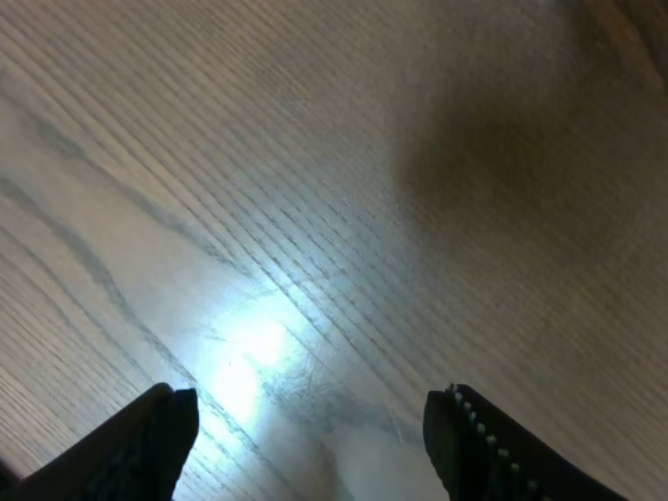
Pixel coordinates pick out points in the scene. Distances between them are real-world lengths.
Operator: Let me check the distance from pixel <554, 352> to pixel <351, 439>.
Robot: approx 10.8 centimeters
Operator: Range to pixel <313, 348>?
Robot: I'd estimate 22.9 centimeters.
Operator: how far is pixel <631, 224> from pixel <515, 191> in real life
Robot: I get 5.1 centimeters.
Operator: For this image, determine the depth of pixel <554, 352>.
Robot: 21.4 centimeters, roughly.
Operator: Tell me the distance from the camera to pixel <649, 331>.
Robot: That's 20.8 centimeters.
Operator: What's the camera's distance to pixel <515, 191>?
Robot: Close to 20.6 centimeters.
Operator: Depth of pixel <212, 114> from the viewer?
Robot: It's about 21.9 centimeters away.
